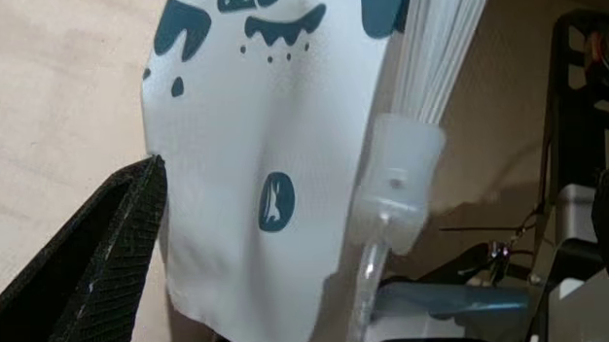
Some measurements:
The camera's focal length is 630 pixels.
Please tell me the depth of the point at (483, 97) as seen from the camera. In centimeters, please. around 131.7 cm
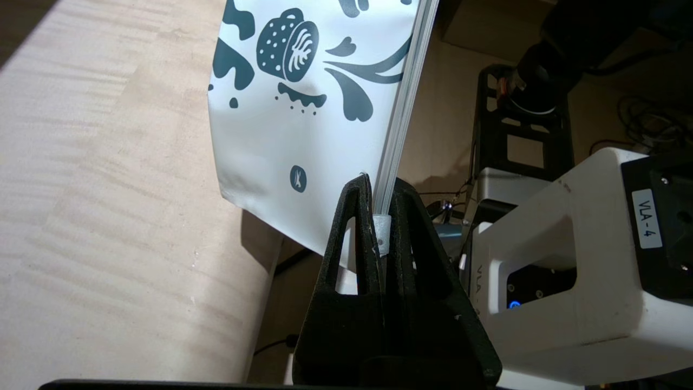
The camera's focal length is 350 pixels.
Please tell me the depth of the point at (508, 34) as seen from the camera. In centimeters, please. around 133.9 cm
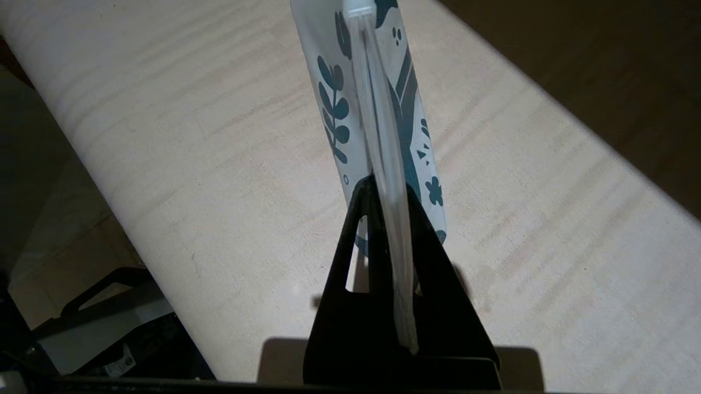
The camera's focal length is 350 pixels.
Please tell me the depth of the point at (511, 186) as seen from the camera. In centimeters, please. around 16.0 cm
